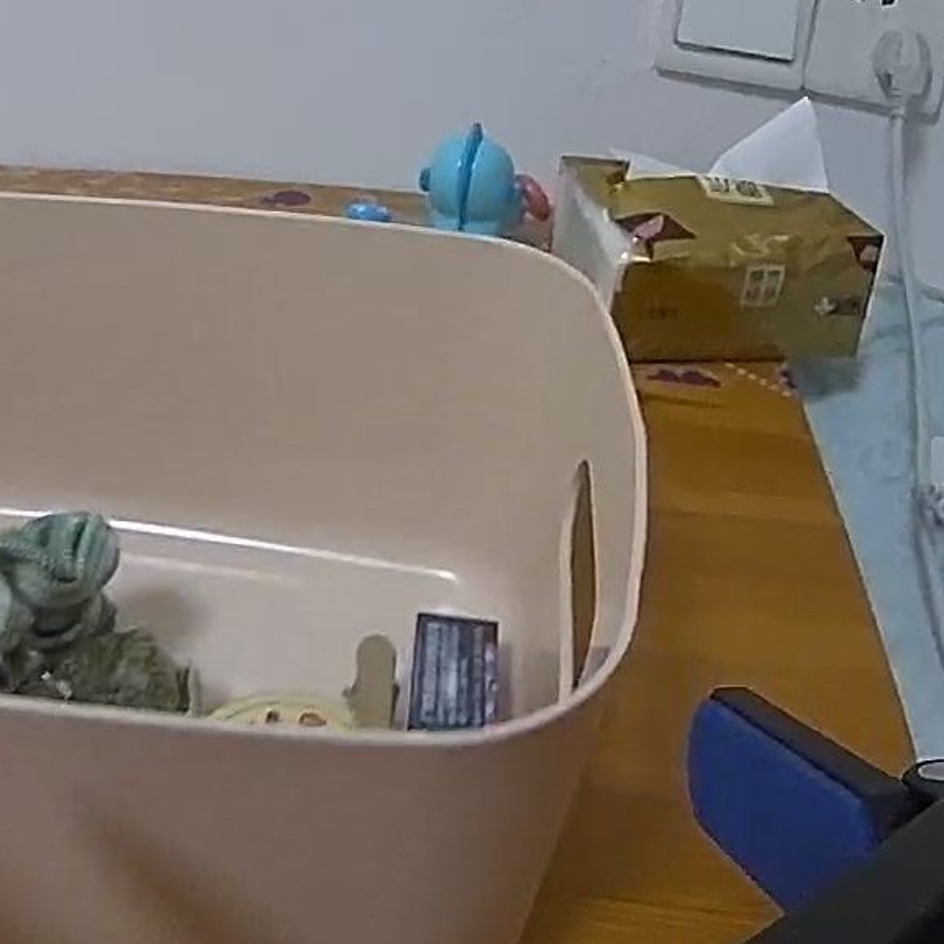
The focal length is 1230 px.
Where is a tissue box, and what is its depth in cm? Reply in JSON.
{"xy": [713, 272], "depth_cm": 51.1}
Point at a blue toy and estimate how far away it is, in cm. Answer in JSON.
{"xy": [467, 182], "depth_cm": 58.8}
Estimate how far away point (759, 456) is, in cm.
47.5
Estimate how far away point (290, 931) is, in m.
0.219
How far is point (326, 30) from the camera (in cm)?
66.2
